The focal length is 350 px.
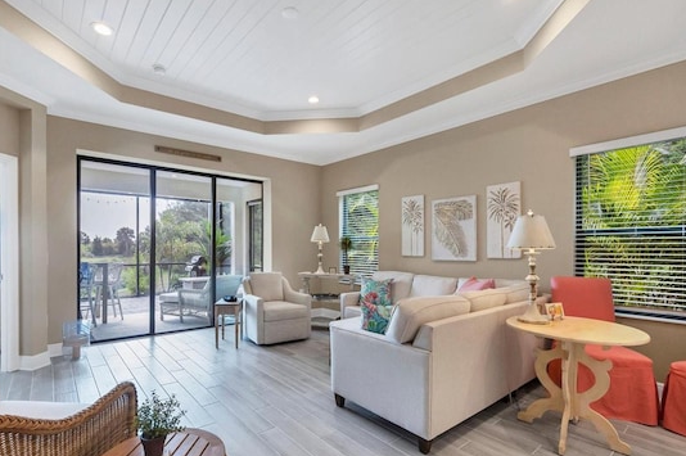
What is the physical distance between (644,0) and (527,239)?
1.75 m

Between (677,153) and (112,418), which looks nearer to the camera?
(112,418)

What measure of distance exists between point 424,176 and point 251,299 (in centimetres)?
296

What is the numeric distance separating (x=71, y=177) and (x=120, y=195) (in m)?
0.70

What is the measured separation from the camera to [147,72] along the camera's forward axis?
12.7ft

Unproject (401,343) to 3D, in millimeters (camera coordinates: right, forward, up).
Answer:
(392, 2420, -797)

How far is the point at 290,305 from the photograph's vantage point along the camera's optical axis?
4894 millimetres

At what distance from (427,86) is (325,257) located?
137 inches

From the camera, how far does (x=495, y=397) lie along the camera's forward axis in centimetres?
279

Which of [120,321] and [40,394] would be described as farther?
[120,321]

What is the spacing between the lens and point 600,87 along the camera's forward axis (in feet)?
11.8

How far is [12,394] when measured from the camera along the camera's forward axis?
2.86m

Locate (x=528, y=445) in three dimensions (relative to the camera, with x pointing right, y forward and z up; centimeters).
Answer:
(123, 239, -145)

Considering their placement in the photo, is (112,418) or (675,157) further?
(675,157)

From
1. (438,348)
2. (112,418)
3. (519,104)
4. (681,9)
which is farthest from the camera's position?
(519,104)

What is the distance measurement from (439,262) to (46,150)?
5.06 m

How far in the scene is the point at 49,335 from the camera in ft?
12.9

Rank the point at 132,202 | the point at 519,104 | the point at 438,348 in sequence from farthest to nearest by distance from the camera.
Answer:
1. the point at 132,202
2. the point at 519,104
3. the point at 438,348

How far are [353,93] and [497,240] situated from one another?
2.53 m

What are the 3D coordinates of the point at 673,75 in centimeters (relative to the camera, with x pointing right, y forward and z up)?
(276, 321, 128)

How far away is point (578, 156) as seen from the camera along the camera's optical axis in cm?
370

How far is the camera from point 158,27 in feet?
9.98

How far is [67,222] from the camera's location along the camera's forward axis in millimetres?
4102
